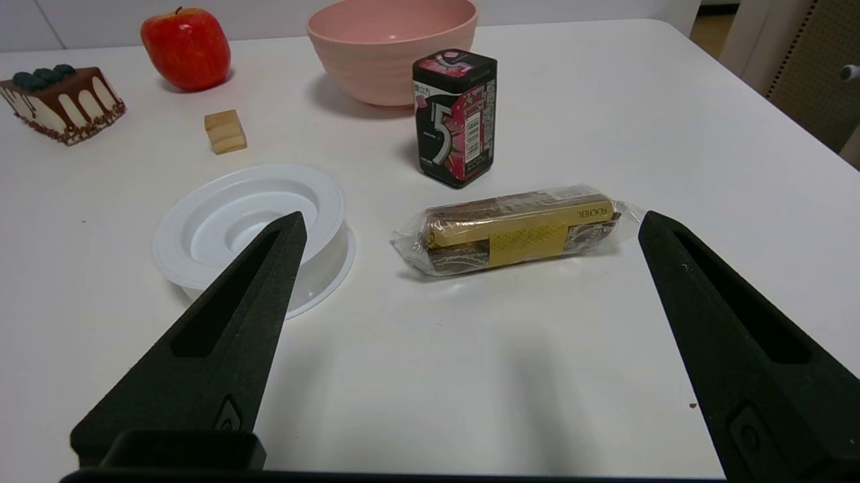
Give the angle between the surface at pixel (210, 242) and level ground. roughly 11°
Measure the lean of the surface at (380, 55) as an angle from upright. roughly 18°
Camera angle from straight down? roughly 47°
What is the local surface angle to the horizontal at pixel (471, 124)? roughly 88°
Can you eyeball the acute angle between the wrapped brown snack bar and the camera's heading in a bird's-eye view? roughly 88°
